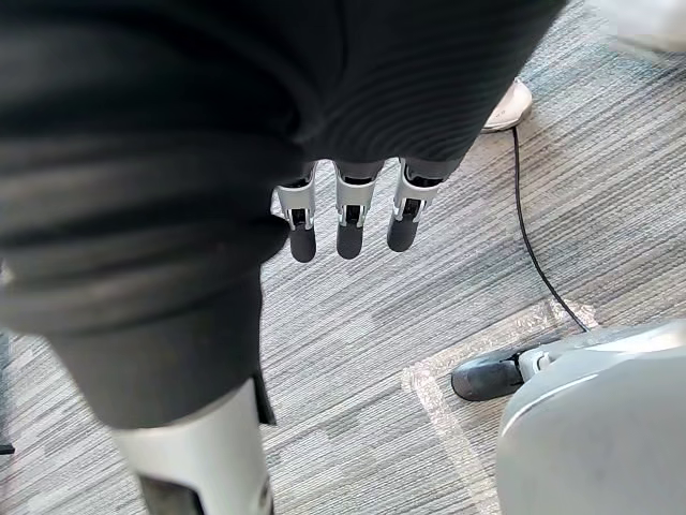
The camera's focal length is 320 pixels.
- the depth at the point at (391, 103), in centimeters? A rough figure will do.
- 6cm
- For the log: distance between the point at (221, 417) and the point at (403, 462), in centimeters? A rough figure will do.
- 59cm
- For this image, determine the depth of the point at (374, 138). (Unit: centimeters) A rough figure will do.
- 7cm
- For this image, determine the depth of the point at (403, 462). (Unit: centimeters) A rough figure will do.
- 55cm
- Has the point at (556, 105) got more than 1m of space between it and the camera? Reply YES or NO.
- NO
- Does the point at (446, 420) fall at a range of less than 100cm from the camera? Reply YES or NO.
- YES
